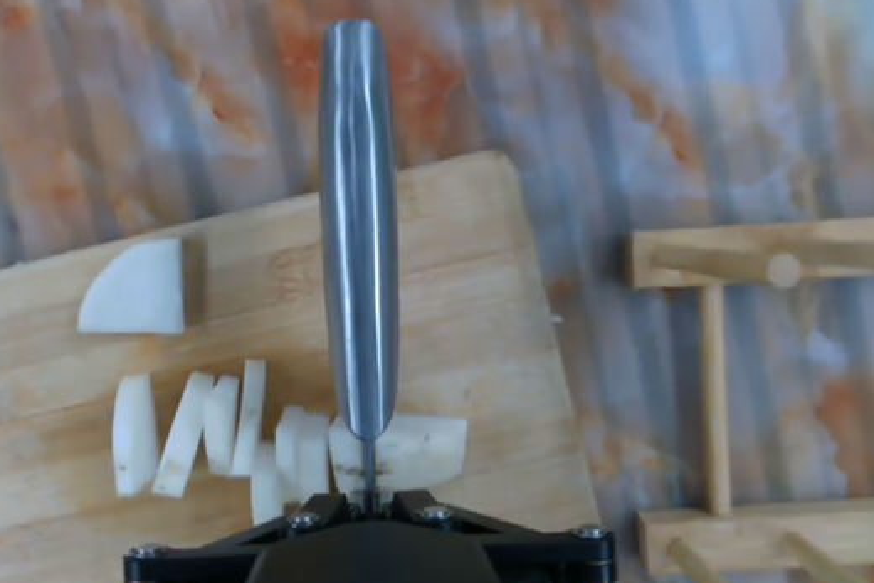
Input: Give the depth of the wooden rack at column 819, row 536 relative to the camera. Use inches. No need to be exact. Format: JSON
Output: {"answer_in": 12}
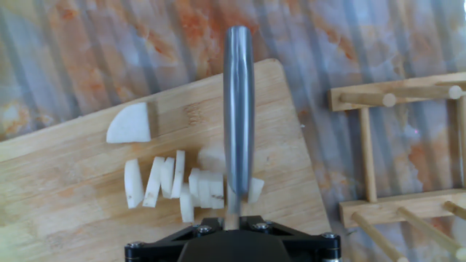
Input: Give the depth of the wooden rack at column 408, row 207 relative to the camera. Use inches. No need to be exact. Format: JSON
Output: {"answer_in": 12}
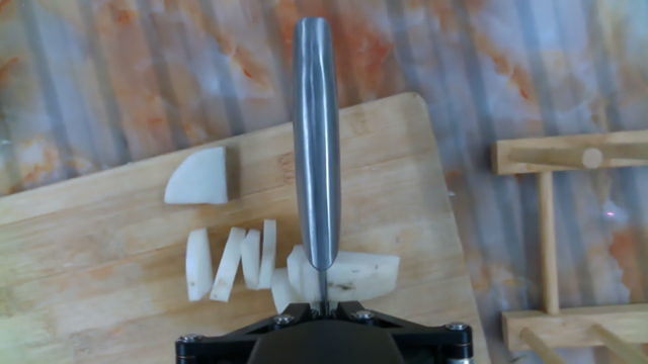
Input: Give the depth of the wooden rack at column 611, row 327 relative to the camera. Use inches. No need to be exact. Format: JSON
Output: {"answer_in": 11}
